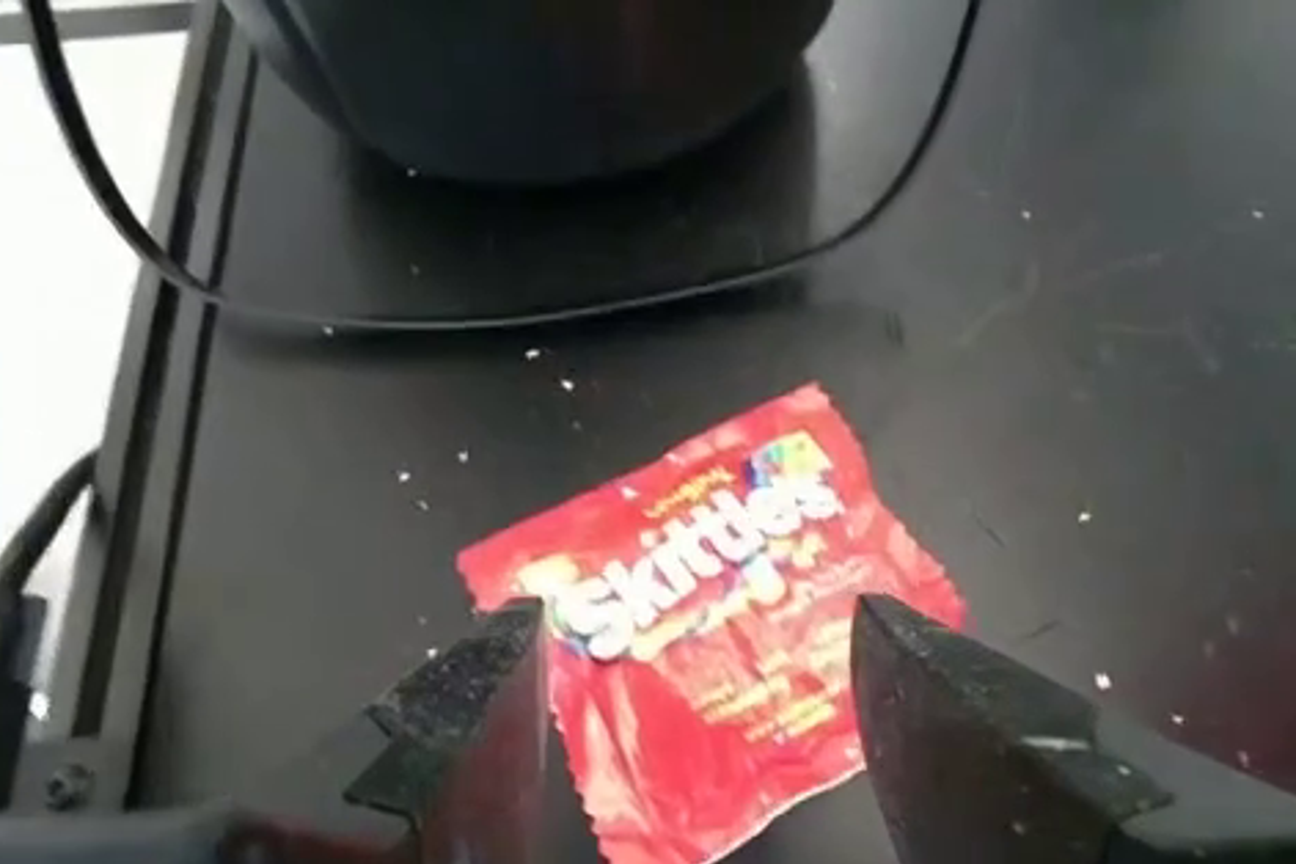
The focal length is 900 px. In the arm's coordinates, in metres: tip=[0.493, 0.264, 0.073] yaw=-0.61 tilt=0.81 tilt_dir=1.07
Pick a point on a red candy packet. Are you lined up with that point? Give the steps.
Red candy packet: pixel (703, 620)
Spot straight below the gripper: (712, 733)
Offset right in the image ≈ -0.001 m
Offset up in the image ≈ 0.022 m
Image right, in the arm's axes = (cos(yaw), sin(yaw)) = (cos(-0.61), sin(-0.61)) = (0.820, -0.573)
Image up, in the arm's axes = (-sin(yaw), cos(yaw)) = (0.573, 0.820)
Move = offset right · image right + offset up · image up = -0.001 · (0.820, -0.573) + 0.022 · (0.573, 0.820) = (0.012, 0.019) m
Target = tip + move = (0.493, 0.264) + (0.012, 0.019) = (0.505, 0.283) m
Length of the move = √(0.012² + 0.019²) = 0.022 m
Lined up (within 0.02 m)? 0.022 ≥ 0.02, so no
